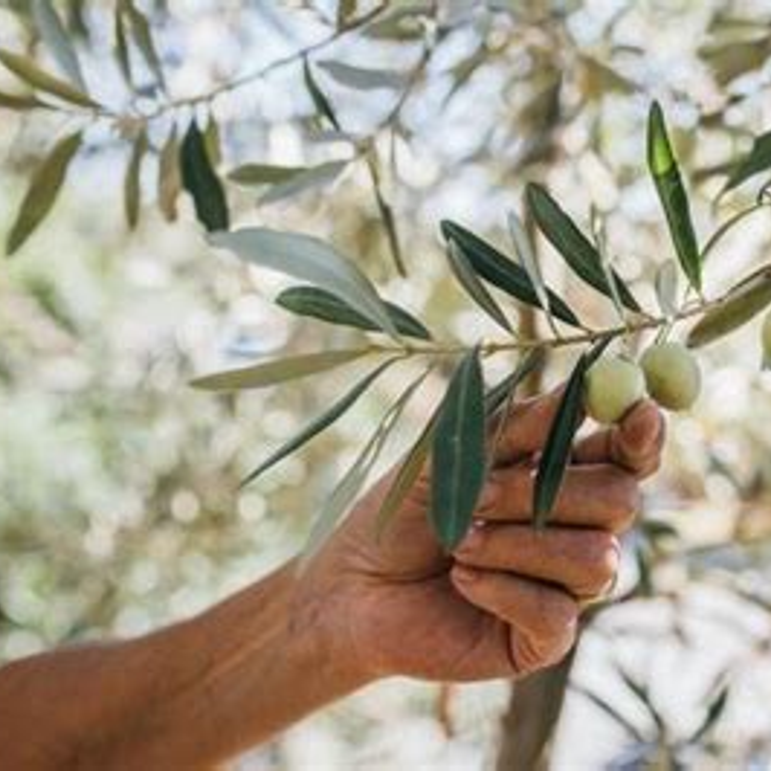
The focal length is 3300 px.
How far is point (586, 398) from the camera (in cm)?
98.3
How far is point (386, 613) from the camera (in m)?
1.269
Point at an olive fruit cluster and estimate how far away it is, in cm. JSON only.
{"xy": [642, 381], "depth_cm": 97.8}
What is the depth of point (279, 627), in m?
1.381
